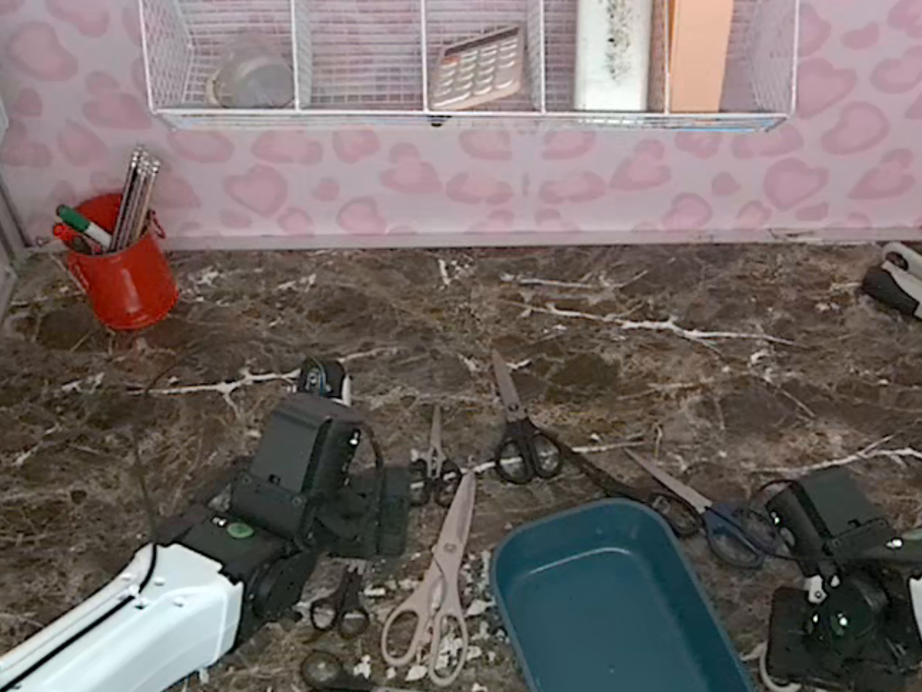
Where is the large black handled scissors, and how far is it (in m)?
(526, 452), 1.047 m
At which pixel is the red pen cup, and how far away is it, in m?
(132, 283), 1.134 m
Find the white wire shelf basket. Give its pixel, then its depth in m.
(539, 9), 0.905 m
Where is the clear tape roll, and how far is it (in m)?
(246, 79), 0.947 m
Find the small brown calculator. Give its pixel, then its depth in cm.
(488, 65), 96.3 cm
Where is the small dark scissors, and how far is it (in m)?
(433, 475), 1.036 m
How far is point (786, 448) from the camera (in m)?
1.06
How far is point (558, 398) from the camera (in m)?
1.10
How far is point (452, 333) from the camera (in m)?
1.15
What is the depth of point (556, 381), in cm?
111.0
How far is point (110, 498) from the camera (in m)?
1.03
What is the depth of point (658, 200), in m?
1.24
